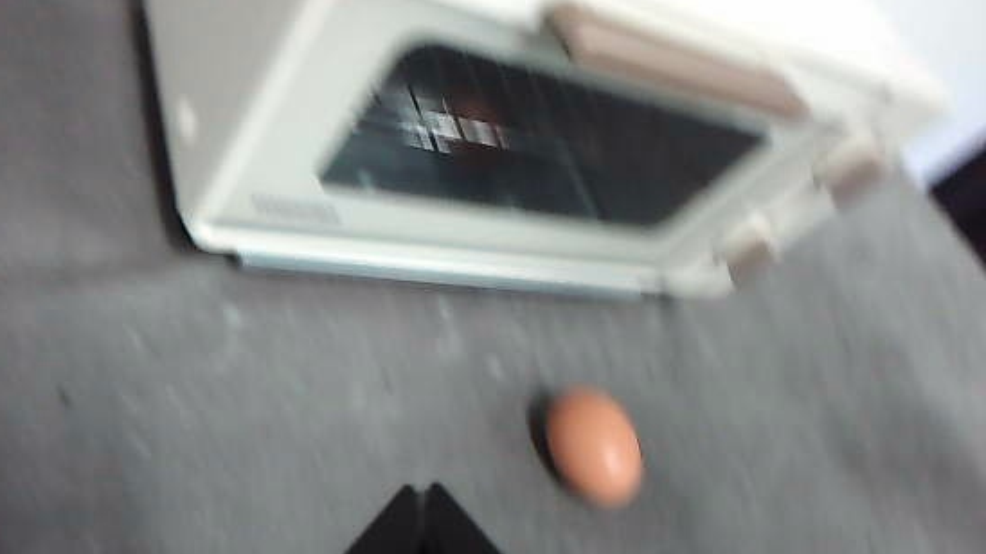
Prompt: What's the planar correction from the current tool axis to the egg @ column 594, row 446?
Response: right 0.085 meters, down 0.137 meters

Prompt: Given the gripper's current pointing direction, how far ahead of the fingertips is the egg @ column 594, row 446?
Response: approximately 0.255 meters

